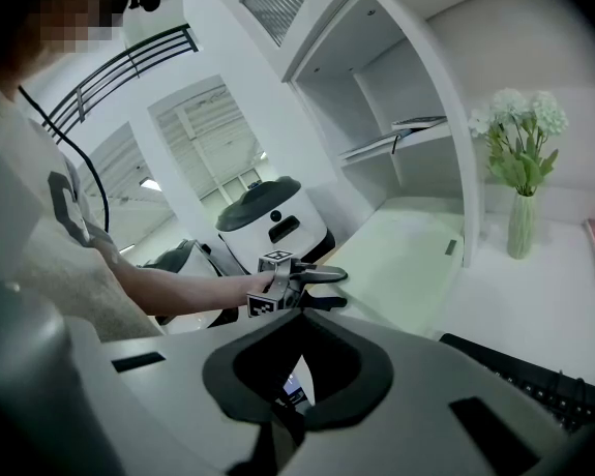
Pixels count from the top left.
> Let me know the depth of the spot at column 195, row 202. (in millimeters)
~1232 mm
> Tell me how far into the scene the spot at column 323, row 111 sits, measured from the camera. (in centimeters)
~31.6 cm
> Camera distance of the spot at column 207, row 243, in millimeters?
~1290 mm
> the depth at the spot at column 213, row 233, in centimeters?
~131.8 cm
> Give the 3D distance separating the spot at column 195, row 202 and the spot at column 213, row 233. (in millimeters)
~323 mm
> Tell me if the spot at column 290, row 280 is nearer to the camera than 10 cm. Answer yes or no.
No
